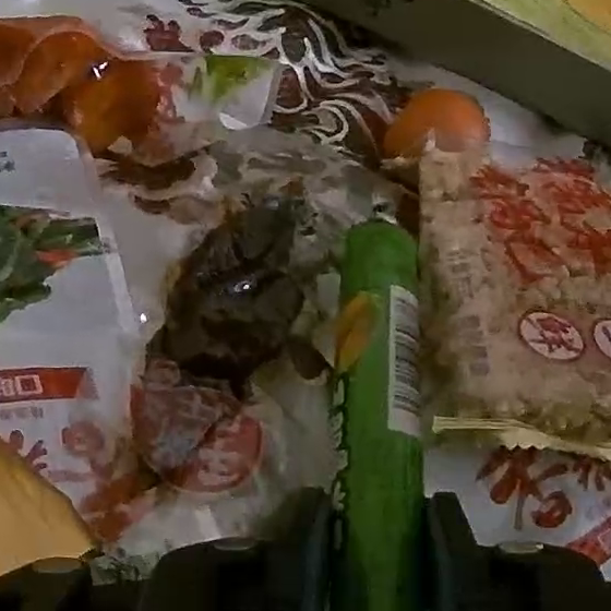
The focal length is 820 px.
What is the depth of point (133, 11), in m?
0.256
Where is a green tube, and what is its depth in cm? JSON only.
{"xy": [378, 429], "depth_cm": 14.3}
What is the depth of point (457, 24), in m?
0.276
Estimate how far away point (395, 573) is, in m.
0.126
